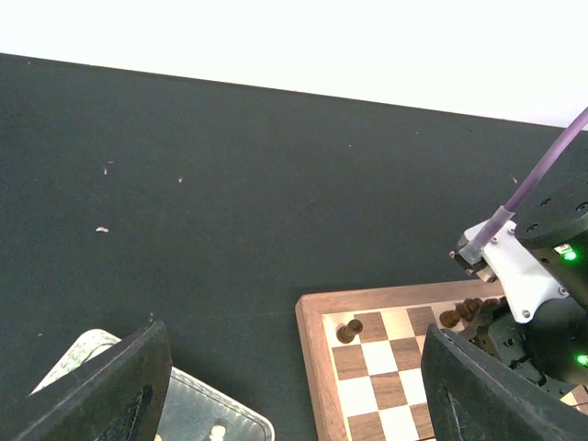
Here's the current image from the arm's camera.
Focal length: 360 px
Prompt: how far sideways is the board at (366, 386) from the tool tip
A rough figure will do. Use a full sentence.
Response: Centering the tool tip on the board at (366, 386) calls for a sideways translation of 6 cm right.

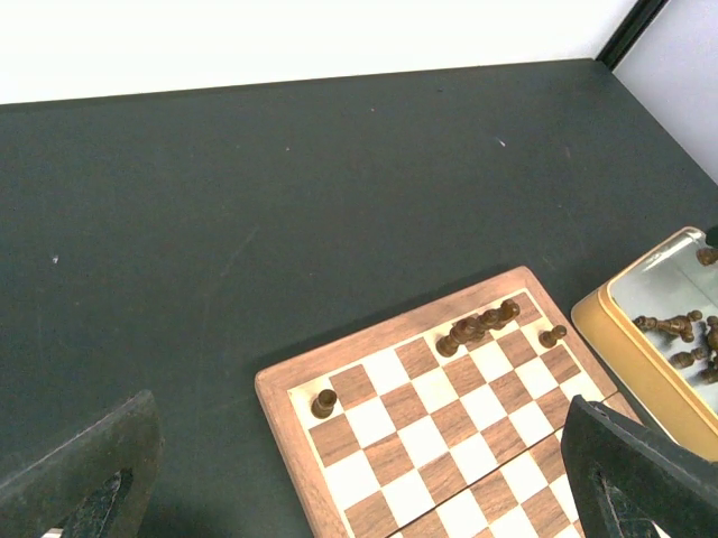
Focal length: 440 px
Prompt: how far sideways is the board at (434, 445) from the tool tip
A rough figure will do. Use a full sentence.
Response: Centering the tool tip on the board at (434, 445) calls for a sideways translation of 5 cm right.

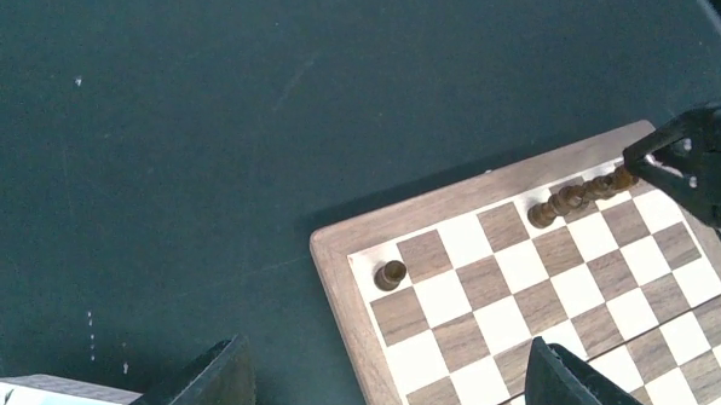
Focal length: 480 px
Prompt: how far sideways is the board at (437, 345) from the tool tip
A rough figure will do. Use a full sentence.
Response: Centering the tool tip on the board at (437, 345) calls for a sideways translation of 3 cm right.

